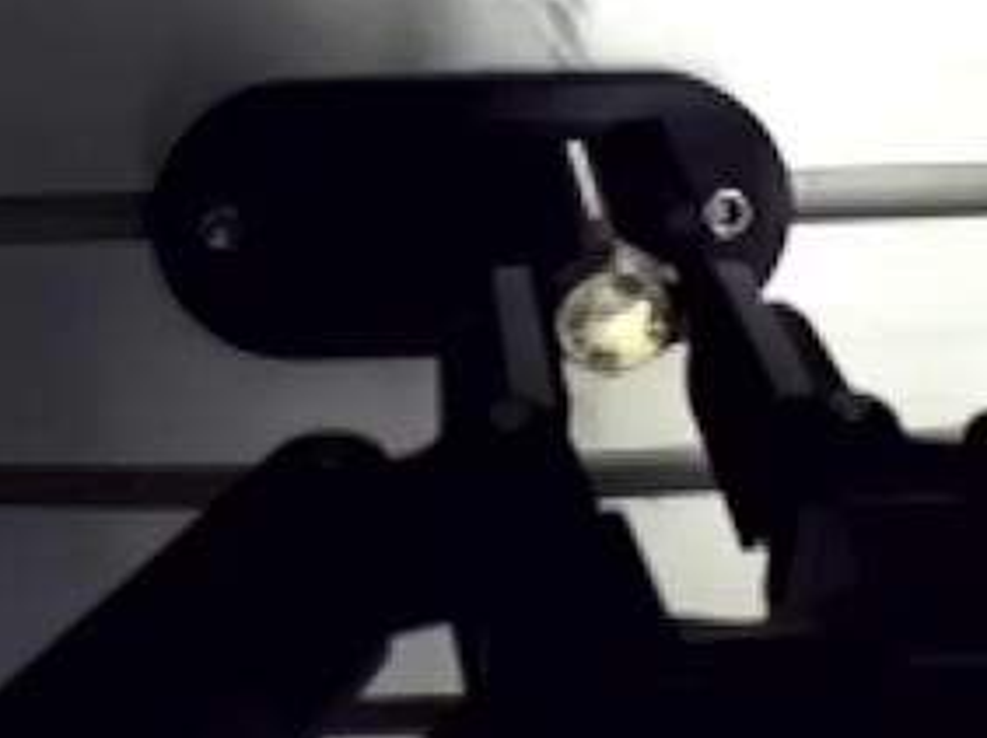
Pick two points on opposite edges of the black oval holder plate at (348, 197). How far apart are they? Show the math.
Actual size ≈ 10.5 cm
Edge pixels: (148, 223), (788, 205)
Size in the image = sqrt((788 - 148)^2 + (223 - 205)^2) = 640 px
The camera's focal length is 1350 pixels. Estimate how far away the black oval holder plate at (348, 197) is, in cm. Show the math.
Depth = focal length * actual size / size in the image = 1350 * 10.5 / 640 = 22.1 cm
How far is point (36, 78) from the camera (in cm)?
22.1
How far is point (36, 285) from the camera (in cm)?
22.8
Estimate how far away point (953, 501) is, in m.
0.113
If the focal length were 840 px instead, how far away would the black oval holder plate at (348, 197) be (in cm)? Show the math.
Depth = focal length * actual size / size in the image = 840 * 10.5 / 640 = 13.8 cm
